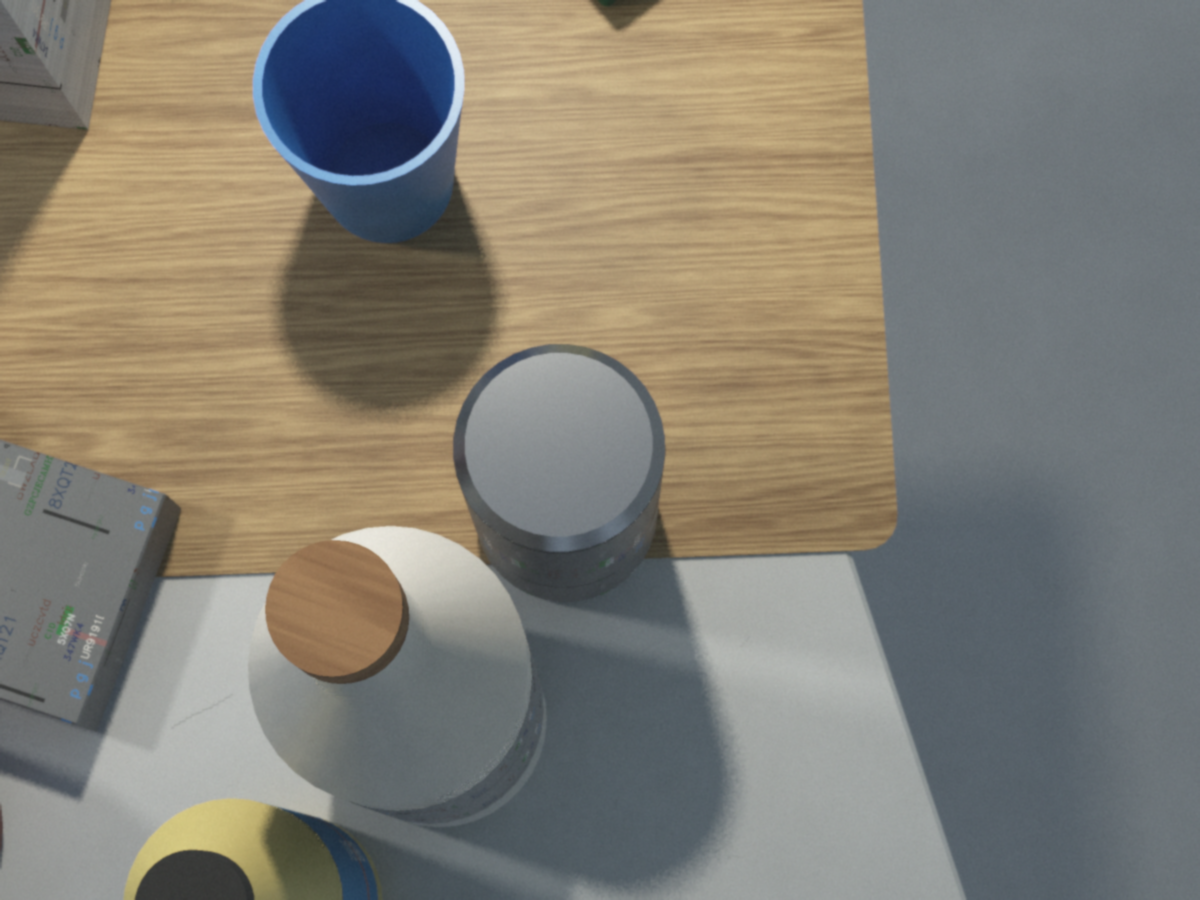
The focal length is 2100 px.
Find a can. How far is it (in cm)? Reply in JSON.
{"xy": [561, 470], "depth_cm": 64.5}
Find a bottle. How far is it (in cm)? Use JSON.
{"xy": [398, 677], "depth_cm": 49.6}
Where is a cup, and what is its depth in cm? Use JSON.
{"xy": [365, 110], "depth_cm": 78.1}
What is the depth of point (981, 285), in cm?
175.4
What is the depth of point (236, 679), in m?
0.756
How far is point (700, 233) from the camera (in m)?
0.788
